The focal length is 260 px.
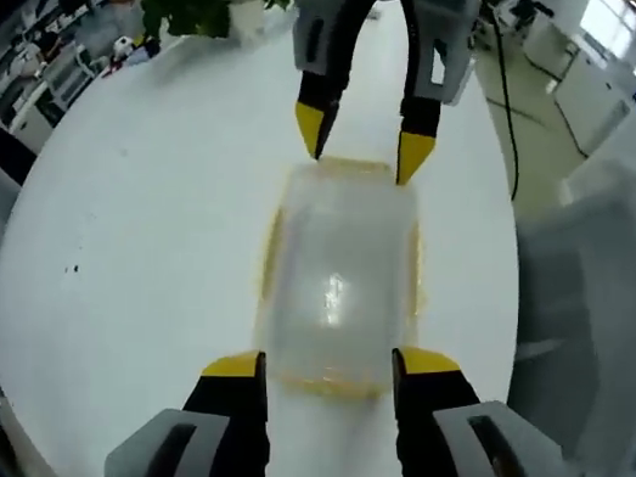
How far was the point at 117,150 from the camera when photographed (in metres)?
0.342

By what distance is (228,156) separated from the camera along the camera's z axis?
0.311 metres

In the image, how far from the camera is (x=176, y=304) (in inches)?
9.53

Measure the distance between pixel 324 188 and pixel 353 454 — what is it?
0.283 metres

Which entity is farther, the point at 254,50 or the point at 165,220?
the point at 254,50

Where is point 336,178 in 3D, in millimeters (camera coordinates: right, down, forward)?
(21, -69, 289)

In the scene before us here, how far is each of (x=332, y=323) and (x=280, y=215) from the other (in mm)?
121

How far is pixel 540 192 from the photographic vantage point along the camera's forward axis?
1171 mm

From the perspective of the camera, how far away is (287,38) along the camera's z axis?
43.9cm

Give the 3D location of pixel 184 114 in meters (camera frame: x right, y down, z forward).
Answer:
(-0.226, -0.203, 0.354)

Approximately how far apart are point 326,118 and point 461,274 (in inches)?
8.05

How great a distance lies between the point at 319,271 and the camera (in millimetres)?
250

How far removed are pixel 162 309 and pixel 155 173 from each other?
19.5 centimetres

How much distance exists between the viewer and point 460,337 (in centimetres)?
21.6

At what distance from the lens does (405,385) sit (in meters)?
0.073

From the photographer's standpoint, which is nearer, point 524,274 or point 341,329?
point 341,329

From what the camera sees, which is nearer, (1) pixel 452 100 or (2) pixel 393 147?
(1) pixel 452 100

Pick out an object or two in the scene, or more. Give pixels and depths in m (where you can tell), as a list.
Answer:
- round white table (141, 207): 0.291 m
- grey chair (591, 304)
- clear plastic food container (338, 285)
